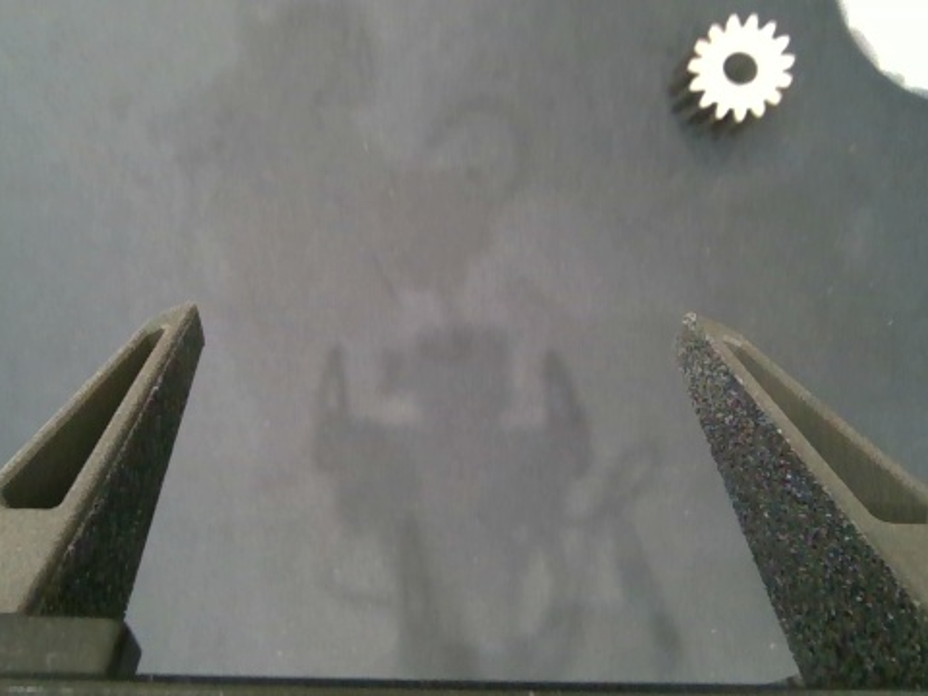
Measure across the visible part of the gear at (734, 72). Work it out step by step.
Actual size ≈ 4.1 cm
Endpoints: (694, 51), (780, 97)
Size in the image = √((780 − 694)² + (97 − 51)²) = 98 px
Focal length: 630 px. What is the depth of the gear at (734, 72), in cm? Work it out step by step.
Distance = focal length × actual size ÷ size in the image = 630 × 4.1 ÷ 98 = 26.4 cm
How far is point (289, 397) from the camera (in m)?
0.309
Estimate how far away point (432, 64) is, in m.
0.293
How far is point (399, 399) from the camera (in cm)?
30.6
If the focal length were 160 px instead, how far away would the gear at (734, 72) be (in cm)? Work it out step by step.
Distance = focal length × actual size ÷ size in the image = 160 × 4.1 ÷ 98 = 6.7 cm
